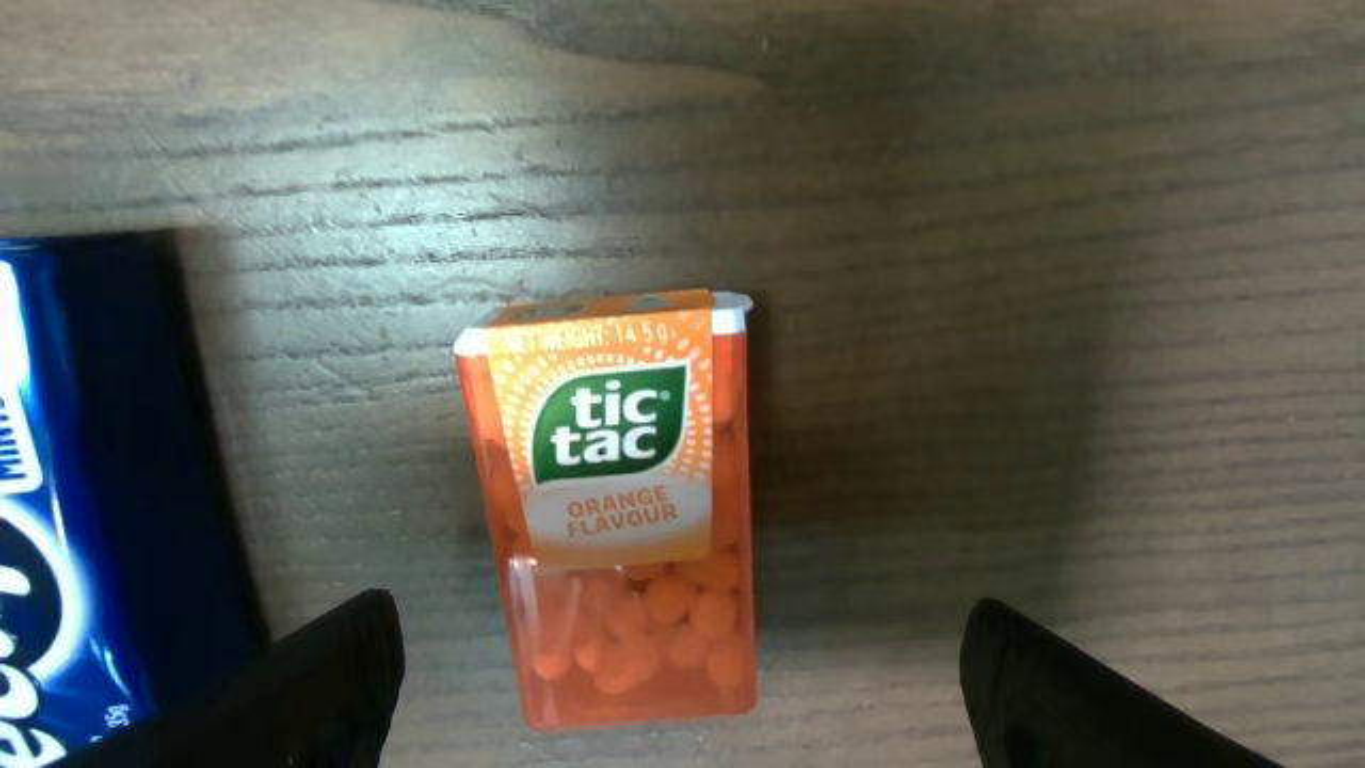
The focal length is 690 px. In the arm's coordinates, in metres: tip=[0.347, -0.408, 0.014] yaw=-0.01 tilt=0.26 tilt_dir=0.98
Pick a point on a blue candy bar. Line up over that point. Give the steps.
Blue candy bar: pixel (86, 491)
Spot straight below the gripper: (667, 626)
Error right in the picture ≈ -0.077 m
Error up in the picture ≈ 0.022 m
Picture right, in the arm's axes = (cos(yaw), sin(yaw)) = (cos(-0.01), sin(-0.01)) = (1.000, -0.010)
Picture up, in the arm's axes = (-sin(yaw), cos(yaw)) = (0.010, 1.000)
Move = error right × picture right + error up × picture up = -0.077 × (1.000, -0.010) + 0.022 × (0.010, 1.000) = (-0.077, 0.023) m
New position = tip + move = (0.347, -0.408) + (-0.077, 0.023) = (0.270, -0.385) m
Length of the move = √((-0.077)² + 0.023²) = 0.080 m
Lined up before moving (within 0.02 m)? 0.080 ≥ 0.02, so no
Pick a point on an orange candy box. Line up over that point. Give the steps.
Orange candy box: pixel (621, 502)
Spot straight below the gripper: (667, 626)
Error right in the picture ≈ -0.006 m
Error up in the picture ≈ 0.020 m
Picture right, in the arm's axes = (cos(yaw), sin(yaw)) = (cos(-0.01), sin(-0.01)) = (1.000, -0.010)
Picture up, in the arm's axes = (-sin(yaw), cos(yaw)) = (0.010, 1.000)
Move = error right × picture right + error up × picture up = -0.006 × (1.000, -0.010) + 0.020 × (0.010, 1.000) = (-0.006, 0.020) m
New position = tip + move = (0.347, -0.408) + (-0.006, 0.020) = (0.341, -0.388) m
Length of the move = √((-0.006)² + 0.020²) = 0.021 m
Lined up before moving (within 0.02 m)? 0.021 ≥ 0.02, so no
